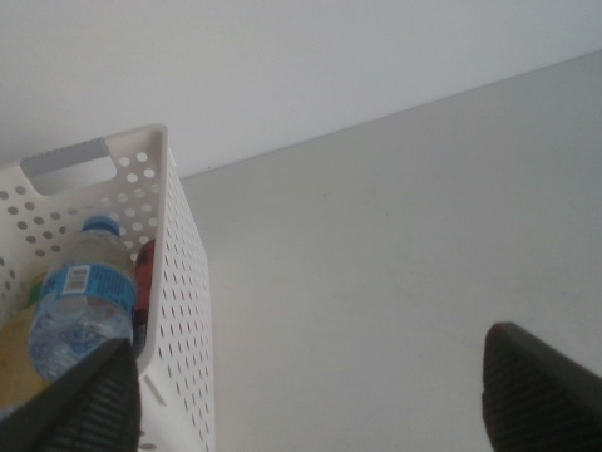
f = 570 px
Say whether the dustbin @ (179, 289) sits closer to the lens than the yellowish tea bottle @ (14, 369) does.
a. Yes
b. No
a. Yes

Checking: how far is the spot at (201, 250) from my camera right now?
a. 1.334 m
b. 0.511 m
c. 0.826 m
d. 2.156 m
b. 0.511 m

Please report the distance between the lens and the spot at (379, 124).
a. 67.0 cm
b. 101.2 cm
a. 67.0 cm

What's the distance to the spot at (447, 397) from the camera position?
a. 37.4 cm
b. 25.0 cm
a. 37.4 cm

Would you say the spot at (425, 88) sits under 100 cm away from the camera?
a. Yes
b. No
a. Yes

